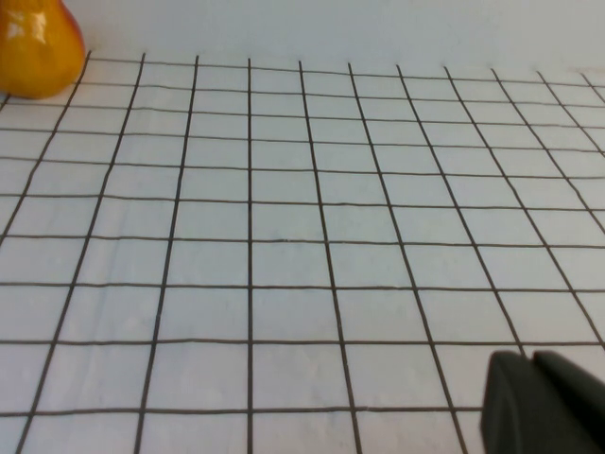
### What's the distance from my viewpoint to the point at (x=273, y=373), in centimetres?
About 29.0 centimetres from the camera.

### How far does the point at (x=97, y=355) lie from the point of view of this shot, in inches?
It's roughly 11.3 inches from the lens.

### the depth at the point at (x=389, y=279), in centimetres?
I'd say 34.9 centimetres.

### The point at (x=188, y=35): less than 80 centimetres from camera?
Yes.

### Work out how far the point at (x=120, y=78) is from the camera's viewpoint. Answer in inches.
Its depth is about 20.1 inches.

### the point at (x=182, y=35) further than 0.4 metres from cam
Yes.

